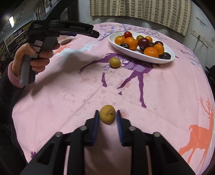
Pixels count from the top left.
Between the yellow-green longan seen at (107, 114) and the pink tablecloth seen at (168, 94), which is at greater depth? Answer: the pink tablecloth
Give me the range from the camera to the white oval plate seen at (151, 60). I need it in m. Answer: 0.175 m
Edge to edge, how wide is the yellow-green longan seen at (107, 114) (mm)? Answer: 23 mm
